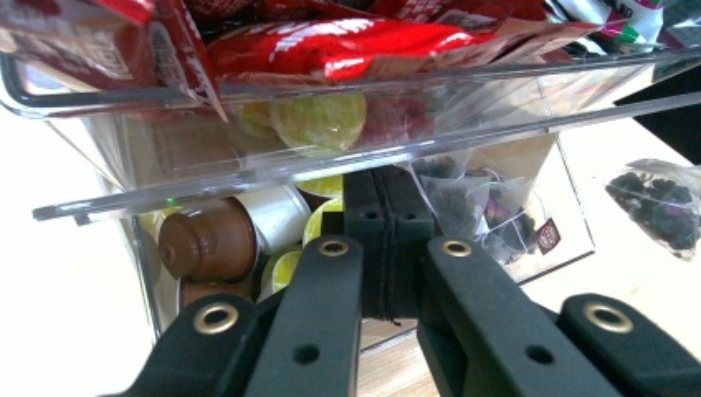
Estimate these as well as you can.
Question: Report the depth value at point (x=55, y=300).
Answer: 22.2 cm

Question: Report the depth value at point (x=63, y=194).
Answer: 26.6 cm

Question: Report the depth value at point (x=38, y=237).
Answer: 24.3 cm

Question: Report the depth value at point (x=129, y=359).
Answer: 21.1 cm

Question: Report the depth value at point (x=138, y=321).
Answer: 22.4 cm

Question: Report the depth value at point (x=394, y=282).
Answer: 8.9 cm

